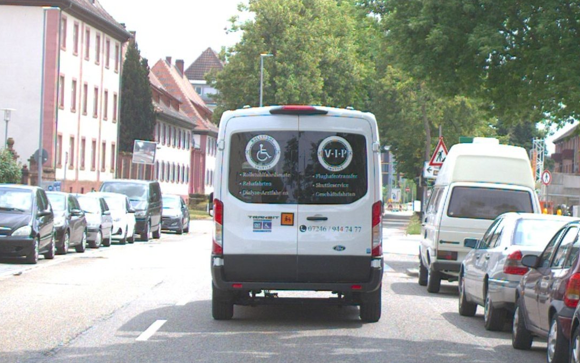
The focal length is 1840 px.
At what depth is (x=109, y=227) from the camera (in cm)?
4839

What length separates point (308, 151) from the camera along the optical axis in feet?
67.0

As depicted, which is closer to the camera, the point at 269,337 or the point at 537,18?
the point at 269,337

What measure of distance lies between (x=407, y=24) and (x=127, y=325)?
78.5 feet

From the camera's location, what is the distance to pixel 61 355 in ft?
56.0

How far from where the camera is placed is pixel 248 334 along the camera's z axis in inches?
767

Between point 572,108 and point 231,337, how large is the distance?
29.3 meters

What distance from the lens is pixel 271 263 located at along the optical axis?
20329 millimetres

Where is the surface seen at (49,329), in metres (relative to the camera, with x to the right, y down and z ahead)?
(-2.60, 1.59, 19.88)

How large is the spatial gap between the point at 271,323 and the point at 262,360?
4396mm

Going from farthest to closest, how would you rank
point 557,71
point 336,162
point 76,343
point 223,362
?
point 557,71 > point 336,162 > point 76,343 > point 223,362

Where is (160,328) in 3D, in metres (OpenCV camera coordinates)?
(-1.41, 1.59, 20.06)

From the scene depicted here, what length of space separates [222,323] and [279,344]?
274 cm

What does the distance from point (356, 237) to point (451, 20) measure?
23.4 m

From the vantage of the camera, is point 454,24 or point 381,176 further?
point 454,24

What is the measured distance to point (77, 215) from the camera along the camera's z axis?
43.1 metres

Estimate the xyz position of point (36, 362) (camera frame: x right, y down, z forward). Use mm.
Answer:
(-2252, 1599, 16396)

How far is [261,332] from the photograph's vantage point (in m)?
20.1

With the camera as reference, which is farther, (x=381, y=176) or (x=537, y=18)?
(x=537, y=18)

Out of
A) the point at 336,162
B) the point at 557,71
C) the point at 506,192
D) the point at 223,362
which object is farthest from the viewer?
the point at 557,71

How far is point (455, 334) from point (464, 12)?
23.3 m

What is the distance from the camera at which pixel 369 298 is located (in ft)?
70.2

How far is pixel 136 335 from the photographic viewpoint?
19.3 m
